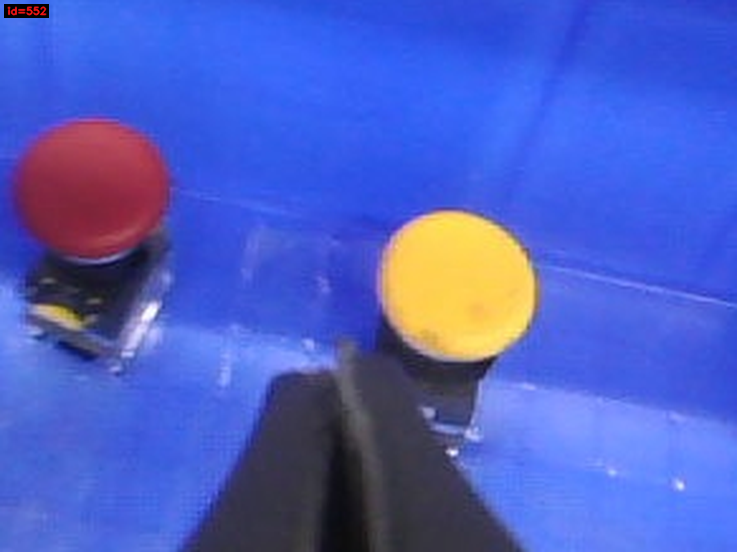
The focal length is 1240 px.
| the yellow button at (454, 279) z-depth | 29.5 centimeters |
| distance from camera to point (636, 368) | 36.9 centimeters |
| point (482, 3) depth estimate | 28.8 centimeters |
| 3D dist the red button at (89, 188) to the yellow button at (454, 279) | 8.9 centimeters |
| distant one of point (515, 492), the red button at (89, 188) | point (515, 492) |
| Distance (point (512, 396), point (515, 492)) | 2.7 centimeters |
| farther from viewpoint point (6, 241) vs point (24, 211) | point (6, 241) |
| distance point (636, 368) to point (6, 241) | 18.7 centimeters |
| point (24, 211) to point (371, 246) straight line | 11.8 centimeters |
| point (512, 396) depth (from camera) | 36.1 centimeters |
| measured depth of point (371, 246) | 37.4 centimeters |
